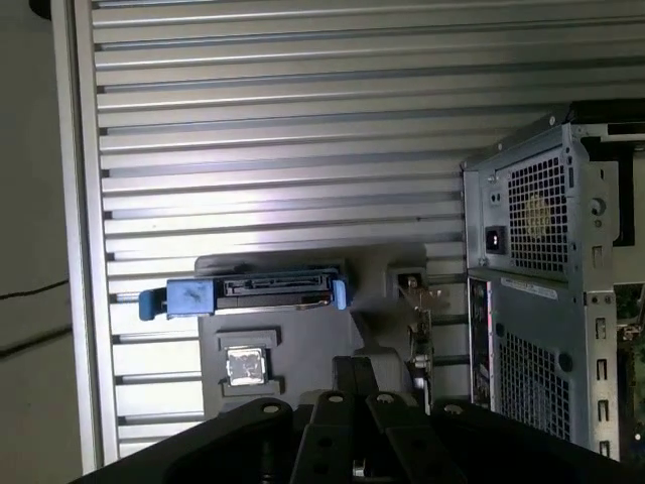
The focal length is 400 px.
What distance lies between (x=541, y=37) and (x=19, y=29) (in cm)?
143.8

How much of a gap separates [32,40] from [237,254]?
127.6 cm

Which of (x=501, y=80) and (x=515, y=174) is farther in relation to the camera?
(x=501, y=80)

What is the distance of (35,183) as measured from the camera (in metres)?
1.175

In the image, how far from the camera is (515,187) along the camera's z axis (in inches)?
11.85

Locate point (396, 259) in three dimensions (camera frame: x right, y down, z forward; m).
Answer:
(0.069, 0.012, 0.373)

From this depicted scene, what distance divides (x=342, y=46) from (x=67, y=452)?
1.389m

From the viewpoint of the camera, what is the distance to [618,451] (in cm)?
21.1

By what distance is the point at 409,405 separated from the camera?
0.364ft

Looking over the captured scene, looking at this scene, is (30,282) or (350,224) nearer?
(350,224)

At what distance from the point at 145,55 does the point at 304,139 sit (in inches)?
6.72

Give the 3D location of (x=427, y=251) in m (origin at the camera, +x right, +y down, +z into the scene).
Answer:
(0.100, 0.005, 0.379)

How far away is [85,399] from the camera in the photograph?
1.234ft

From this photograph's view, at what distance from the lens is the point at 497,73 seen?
37.4 centimetres

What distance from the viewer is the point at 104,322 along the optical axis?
376 mm

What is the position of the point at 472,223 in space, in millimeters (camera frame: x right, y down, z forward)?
(138, -21, 369)

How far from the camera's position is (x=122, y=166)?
1.235ft

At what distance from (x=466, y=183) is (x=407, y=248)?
81 mm

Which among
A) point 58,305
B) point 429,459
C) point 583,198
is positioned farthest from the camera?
point 58,305

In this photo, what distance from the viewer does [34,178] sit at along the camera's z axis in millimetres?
1175

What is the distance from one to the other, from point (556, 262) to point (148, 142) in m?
0.355

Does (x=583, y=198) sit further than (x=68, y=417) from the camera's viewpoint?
No

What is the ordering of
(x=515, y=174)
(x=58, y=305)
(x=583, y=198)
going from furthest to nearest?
(x=58, y=305) > (x=515, y=174) > (x=583, y=198)
